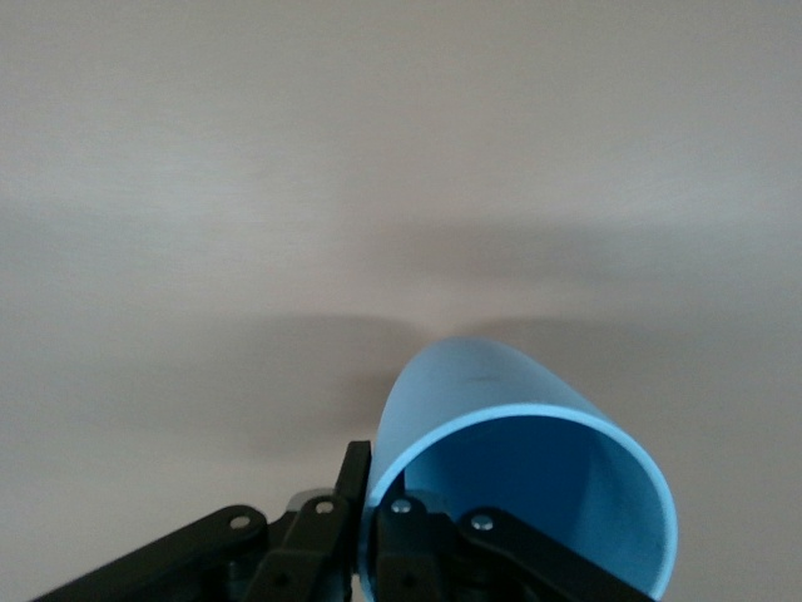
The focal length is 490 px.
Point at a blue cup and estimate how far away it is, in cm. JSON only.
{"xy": [549, 473], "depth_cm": 19.0}
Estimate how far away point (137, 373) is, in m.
0.24
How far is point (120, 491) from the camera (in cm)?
24.7
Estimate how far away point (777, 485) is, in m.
0.26
